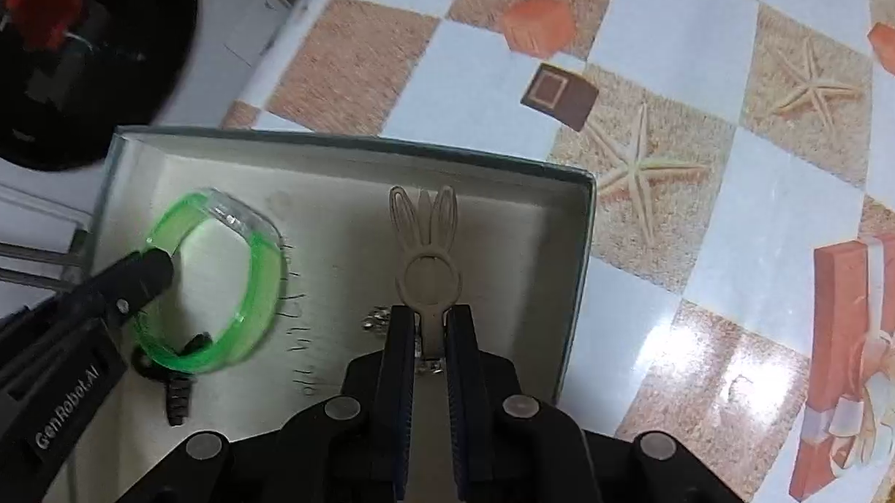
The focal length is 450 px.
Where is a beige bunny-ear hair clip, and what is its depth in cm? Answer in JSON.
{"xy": [428, 254], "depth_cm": 14.0}
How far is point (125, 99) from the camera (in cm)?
66.9
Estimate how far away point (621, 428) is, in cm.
12.4
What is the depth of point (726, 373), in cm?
11.7
